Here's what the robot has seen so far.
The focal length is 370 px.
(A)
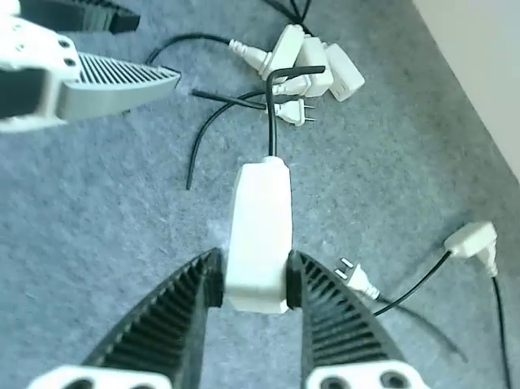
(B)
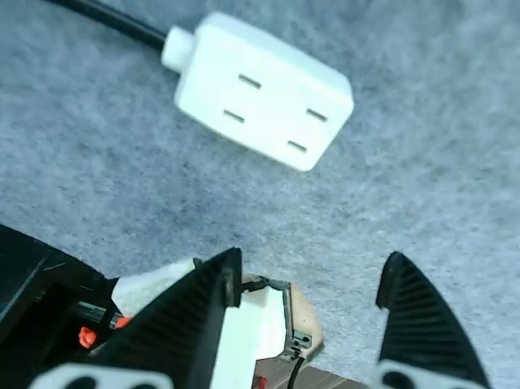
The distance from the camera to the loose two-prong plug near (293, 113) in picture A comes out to 33.7cm.
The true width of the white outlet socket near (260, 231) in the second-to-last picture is 2.3cm.
